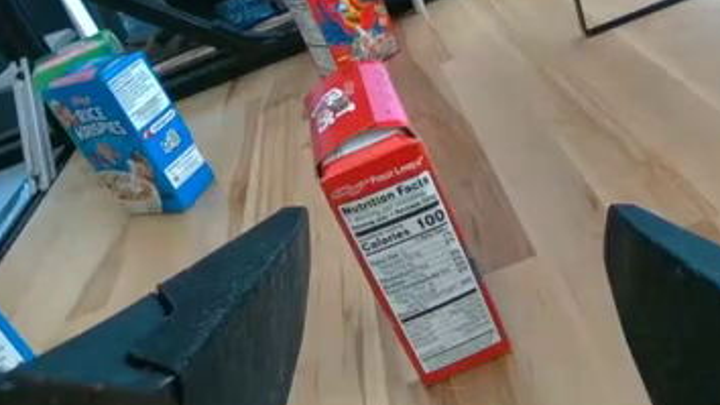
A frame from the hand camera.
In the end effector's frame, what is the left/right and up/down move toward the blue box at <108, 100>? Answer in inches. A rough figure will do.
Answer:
Left: 9in; down: 4in.
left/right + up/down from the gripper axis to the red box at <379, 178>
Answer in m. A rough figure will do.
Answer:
Left: 0.02m; down: 0.05m.
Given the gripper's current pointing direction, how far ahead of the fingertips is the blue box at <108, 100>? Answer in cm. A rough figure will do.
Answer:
35cm.
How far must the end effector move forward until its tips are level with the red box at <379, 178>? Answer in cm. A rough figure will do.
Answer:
12cm.
